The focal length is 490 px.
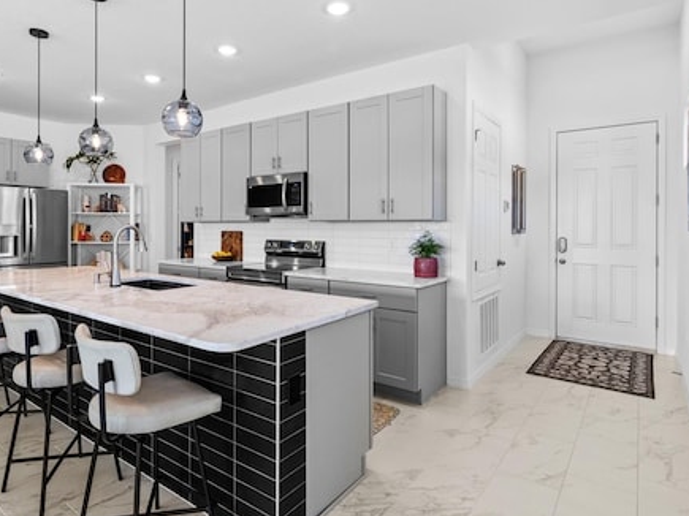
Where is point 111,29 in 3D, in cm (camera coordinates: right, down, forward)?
(-171, -168, 339)

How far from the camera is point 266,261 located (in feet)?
17.4

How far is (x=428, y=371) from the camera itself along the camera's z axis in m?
3.82

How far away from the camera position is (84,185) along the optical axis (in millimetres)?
6117

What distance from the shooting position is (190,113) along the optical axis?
2.67m

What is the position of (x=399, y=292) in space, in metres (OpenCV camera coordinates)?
(0.39, 0.24, 3.71)

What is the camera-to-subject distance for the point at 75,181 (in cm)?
638

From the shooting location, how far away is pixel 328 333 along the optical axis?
2250mm

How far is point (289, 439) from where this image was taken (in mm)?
2024

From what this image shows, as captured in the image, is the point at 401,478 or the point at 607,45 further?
the point at 607,45

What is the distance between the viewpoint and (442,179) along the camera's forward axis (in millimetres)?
4055

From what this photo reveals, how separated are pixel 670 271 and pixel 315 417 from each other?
4.48 metres

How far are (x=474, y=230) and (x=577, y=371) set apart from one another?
63.0 inches

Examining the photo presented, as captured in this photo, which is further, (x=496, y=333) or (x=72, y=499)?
(x=496, y=333)

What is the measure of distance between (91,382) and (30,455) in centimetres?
140

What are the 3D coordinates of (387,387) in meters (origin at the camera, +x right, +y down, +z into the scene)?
(0.31, 0.97, 3.84)

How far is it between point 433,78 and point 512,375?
2.61 metres

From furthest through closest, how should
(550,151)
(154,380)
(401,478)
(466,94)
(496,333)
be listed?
1. (550,151)
2. (496,333)
3. (466,94)
4. (401,478)
5. (154,380)

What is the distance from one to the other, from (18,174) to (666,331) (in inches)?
290

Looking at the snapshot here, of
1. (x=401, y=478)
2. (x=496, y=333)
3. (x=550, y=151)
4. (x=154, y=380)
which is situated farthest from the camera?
(x=550, y=151)

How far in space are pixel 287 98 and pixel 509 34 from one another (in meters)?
2.25

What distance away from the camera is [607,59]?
5.32 metres

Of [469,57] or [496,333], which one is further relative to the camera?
[496,333]
